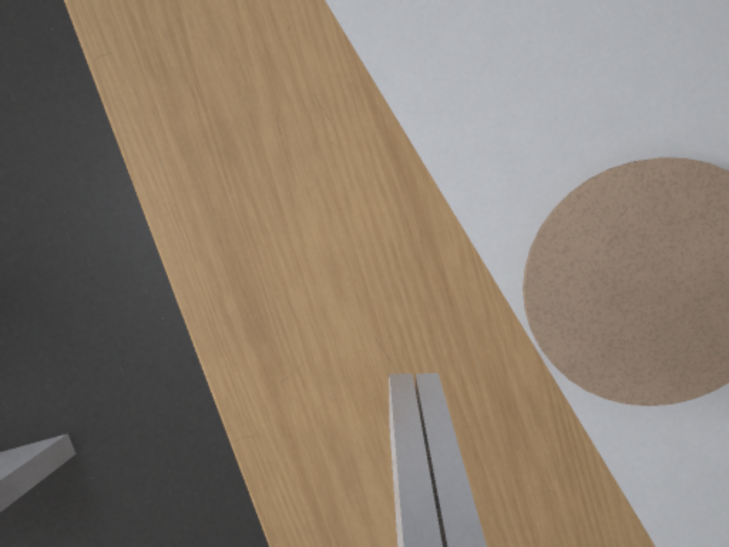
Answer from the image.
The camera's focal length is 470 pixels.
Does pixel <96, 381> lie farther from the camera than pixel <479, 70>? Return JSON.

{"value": true}

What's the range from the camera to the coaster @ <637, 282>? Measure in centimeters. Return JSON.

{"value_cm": 16.9}

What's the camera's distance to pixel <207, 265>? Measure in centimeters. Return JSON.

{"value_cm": 18.9}

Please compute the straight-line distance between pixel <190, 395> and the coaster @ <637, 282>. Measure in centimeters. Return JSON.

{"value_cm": 123.2}

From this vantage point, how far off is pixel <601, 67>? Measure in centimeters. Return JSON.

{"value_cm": 16.3}

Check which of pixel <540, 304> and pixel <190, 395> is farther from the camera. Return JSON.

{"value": "pixel <190, 395>"}

